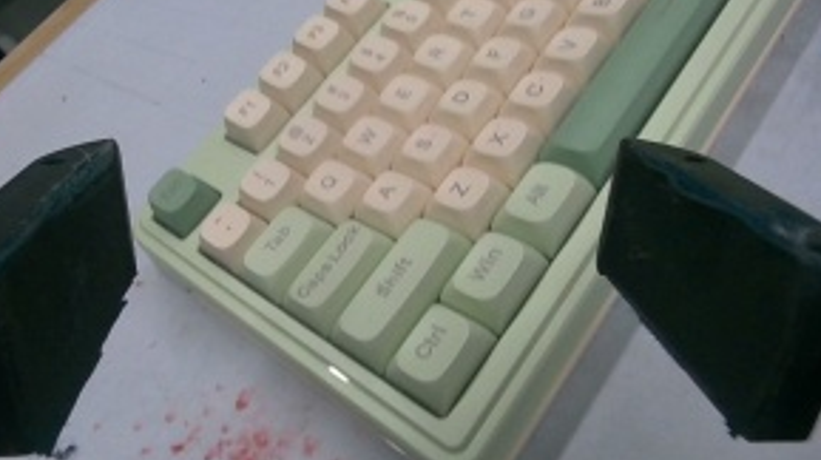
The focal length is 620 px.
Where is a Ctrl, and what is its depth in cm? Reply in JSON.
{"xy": [438, 362], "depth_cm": 14.0}
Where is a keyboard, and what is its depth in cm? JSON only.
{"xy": [549, 24], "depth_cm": 18.8}
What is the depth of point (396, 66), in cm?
20.2
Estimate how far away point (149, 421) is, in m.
0.20
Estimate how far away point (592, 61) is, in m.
0.17
